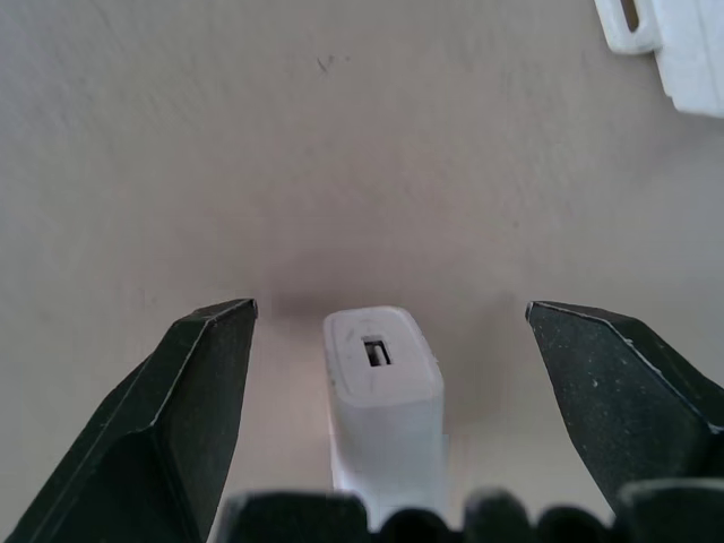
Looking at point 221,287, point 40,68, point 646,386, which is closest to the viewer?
point 646,386

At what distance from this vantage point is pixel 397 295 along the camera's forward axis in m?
0.12

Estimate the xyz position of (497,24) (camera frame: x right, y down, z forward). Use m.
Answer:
(0.032, -0.056, 0.101)

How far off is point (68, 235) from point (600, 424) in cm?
11.6

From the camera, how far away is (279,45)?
0.309 feet

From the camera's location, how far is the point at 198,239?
0.11 meters

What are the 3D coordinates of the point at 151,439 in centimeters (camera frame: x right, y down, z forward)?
(-2.7, 2.2, 5.8)

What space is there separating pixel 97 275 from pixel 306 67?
6.9cm

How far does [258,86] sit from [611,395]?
9.1cm

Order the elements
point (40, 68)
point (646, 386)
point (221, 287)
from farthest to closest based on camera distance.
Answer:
point (221, 287) > point (40, 68) > point (646, 386)

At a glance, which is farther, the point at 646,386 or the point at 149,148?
the point at 149,148

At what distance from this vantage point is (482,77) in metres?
0.10

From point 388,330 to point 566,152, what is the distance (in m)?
0.07

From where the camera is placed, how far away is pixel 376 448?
86 millimetres

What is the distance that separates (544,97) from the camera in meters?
0.11

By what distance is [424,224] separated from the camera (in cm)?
11.8

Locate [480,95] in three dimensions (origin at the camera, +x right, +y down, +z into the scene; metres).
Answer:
(0.030, -0.042, 0.107)

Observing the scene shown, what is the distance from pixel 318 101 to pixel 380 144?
18 millimetres

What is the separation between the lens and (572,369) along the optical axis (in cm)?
8.6

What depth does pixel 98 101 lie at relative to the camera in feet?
0.30

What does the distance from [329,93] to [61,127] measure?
57 mm
